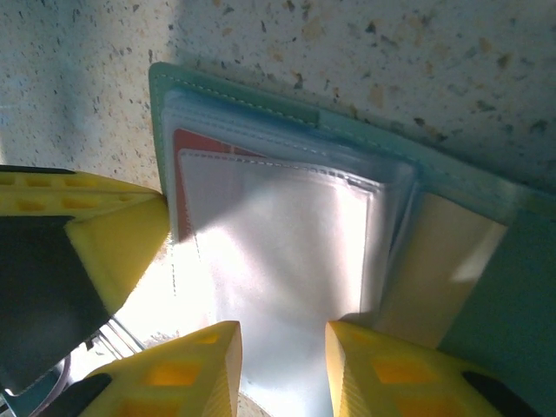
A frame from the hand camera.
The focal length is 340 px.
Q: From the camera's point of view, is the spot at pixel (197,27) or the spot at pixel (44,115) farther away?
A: the spot at pixel (44,115)
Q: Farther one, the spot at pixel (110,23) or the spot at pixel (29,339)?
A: the spot at pixel (110,23)
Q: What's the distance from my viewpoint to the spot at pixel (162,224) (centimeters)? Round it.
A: about 12 centimetres
